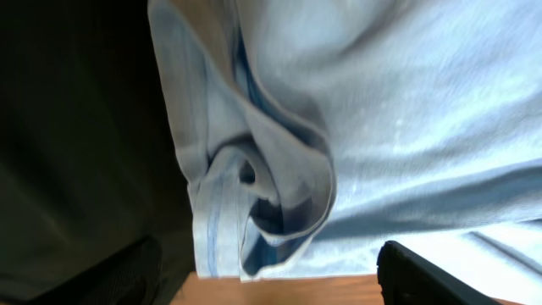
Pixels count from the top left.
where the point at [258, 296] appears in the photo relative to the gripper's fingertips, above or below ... below
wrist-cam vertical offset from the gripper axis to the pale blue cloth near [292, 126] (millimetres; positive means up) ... +28
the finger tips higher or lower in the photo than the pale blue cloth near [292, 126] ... lower
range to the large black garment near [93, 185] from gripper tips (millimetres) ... 116
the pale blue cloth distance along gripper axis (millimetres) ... 48
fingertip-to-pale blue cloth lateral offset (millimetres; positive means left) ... -10
